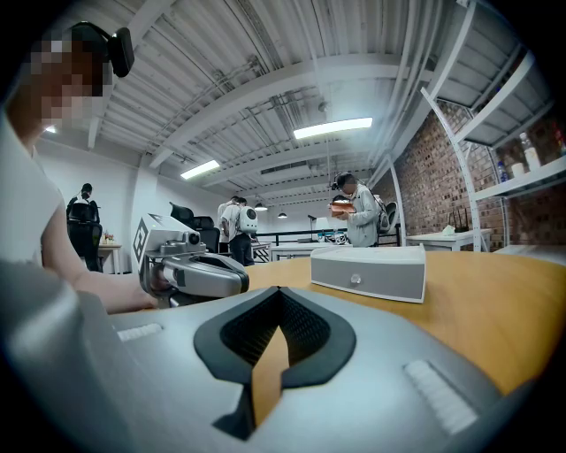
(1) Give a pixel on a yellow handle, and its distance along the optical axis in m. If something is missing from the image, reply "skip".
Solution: skip
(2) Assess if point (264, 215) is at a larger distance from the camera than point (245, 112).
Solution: yes
